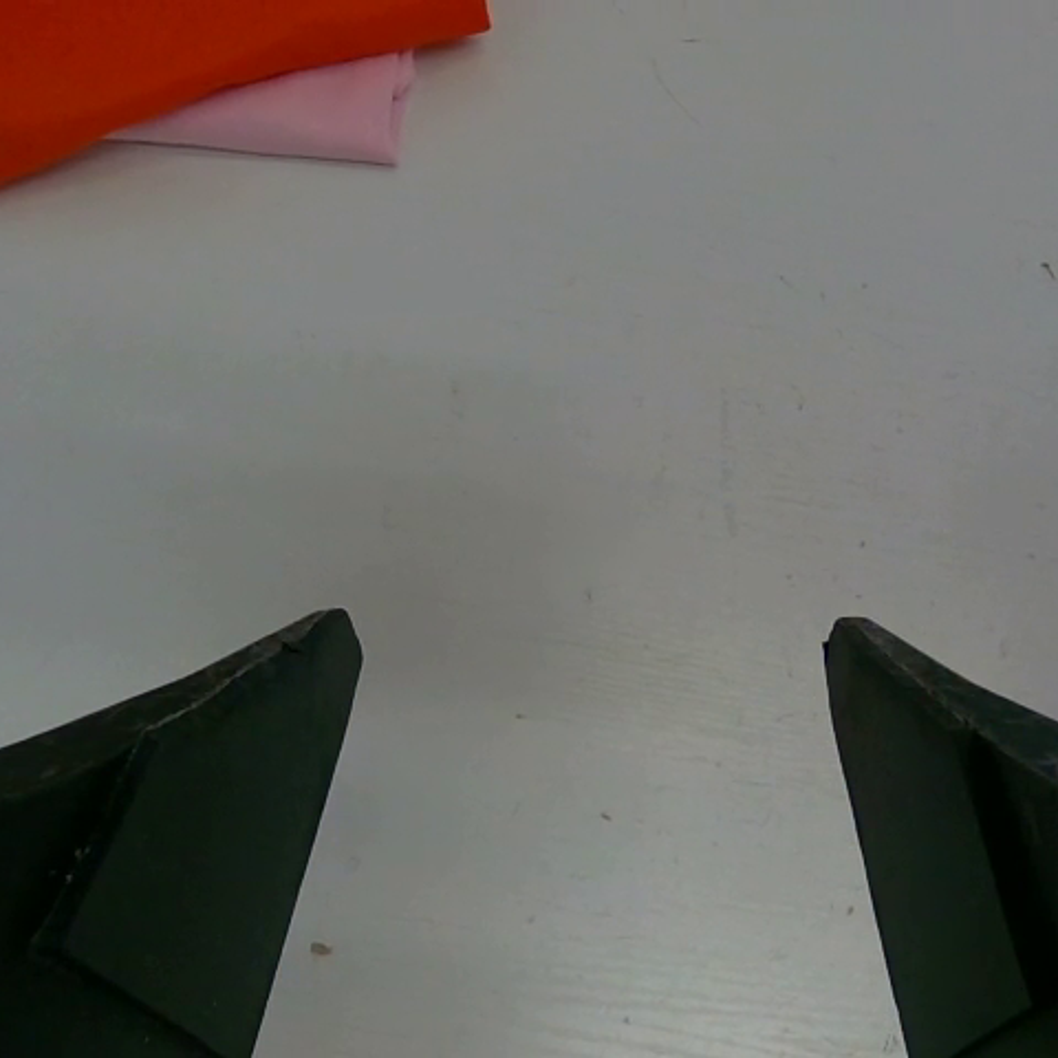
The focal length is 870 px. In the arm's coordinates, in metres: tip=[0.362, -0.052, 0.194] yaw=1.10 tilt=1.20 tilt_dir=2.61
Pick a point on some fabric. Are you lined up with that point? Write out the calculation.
Fabric: pixel (34, 78)
Where the gripper would land if lowered straight down: (541, 732)
Gap right in the image ≈ -0.202 m
Gap up in the image ≈ 0.236 m
Image right, in the arm's axes = (cos(yaw), sin(yaw)) = (cos(1.10), sin(1.10)) = (0.454, 0.891)
Image up, in the arm's axes = (-sin(yaw), cos(yaw)) = (-0.891, 0.454)
Move = gap right · image right + gap up · image up = -0.202 · (0.454, 0.891) + 0.236 · (-0.891, 0.454) = (-0.302, -0.073) m
Goal = tip + move = (0.362, -0.052) + (-0.302, -0.073) = (0.060, -0.125) m
Length of the move = √((-0.302)² + (-0.073)²) = 0.311 m
Lined up (within 0.02 m)? 0.311 ≥ 0.02, so no
